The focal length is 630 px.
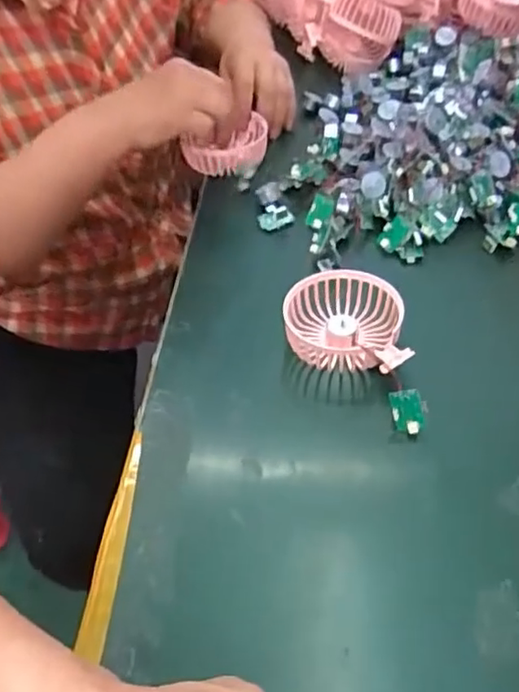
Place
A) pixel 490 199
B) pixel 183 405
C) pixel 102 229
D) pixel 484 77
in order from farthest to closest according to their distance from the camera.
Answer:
pixel 102 229 > pixel 484 77 > pixel 490 199 > pixel 183 405

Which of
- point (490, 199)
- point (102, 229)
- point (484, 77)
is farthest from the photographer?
point (102, 229)

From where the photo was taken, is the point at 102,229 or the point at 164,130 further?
the point at 102,229

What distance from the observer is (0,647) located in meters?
0.256

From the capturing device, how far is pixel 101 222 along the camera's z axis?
78.0 cm

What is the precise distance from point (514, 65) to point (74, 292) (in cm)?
53.4

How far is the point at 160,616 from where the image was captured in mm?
348

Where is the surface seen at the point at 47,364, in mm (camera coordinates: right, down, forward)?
(-261, 30, 796)

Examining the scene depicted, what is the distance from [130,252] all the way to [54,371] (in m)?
0.174

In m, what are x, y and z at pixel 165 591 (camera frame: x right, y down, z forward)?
(-0.056, 0.148, 0.359)

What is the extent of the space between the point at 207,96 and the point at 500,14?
374mm

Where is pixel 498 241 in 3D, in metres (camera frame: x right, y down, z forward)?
(0.209, -0.087, 0.561)

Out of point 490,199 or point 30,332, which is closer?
point 490,199

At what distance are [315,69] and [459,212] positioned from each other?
389 millimetres

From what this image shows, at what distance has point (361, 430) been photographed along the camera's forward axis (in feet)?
1.435

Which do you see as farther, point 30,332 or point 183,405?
point 30,332

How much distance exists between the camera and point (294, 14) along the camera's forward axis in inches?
34.18

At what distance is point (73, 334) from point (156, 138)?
11.56 inches

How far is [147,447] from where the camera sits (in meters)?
0.439

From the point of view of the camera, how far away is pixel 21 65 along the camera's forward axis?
685 millimetres

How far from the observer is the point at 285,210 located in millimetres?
609

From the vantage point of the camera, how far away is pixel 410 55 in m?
0.799

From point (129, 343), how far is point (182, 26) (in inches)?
15.80
